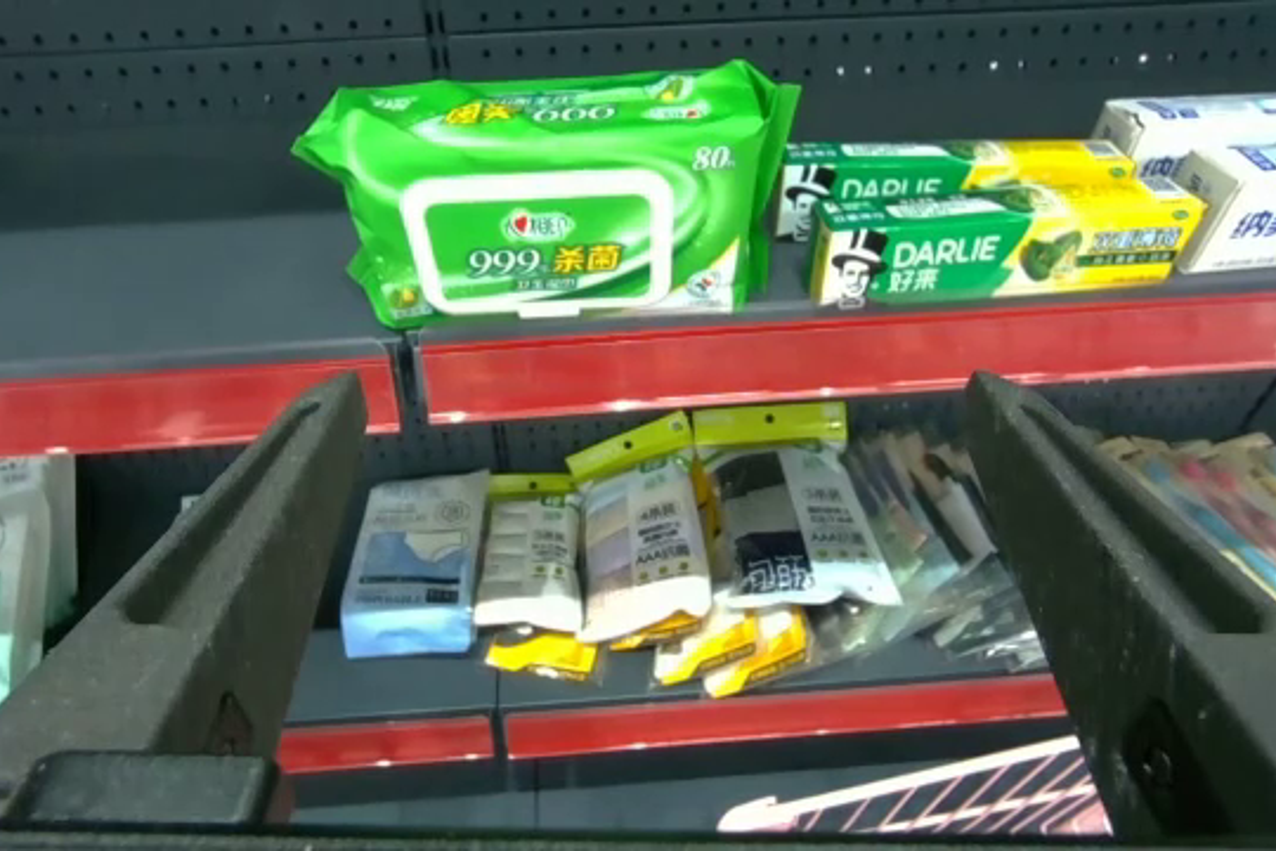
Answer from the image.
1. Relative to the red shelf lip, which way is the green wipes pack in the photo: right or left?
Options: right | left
left
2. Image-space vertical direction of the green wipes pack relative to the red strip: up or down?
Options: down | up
up
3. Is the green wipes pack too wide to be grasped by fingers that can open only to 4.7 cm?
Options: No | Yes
Yes
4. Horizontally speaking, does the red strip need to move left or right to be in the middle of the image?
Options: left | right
right
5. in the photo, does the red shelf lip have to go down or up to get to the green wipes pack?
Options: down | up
up
